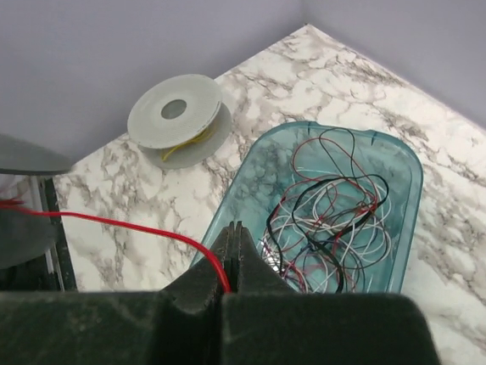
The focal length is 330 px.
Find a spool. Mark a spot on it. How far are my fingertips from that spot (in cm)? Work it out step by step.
Where the fingertips would meet: pixel (236, 233), depth ≈ 14.9 cm
Spool: pixel (178, 123), depth ≈ 63.1 cm
Ahead = object depth − fingertip depth = 63.1 − 14.9 = 48.2 cm
Right of the fingertips ≈ -12.9 cm
Down from the fingertips ≈ -14.4 cm
Distance = √(ahead² + right² + down²) = √(48.2² + (-12.9)² + (-14.4)²) = 51.9 cm
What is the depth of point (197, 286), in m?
0.082
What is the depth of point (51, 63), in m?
0.626
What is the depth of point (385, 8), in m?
0.592
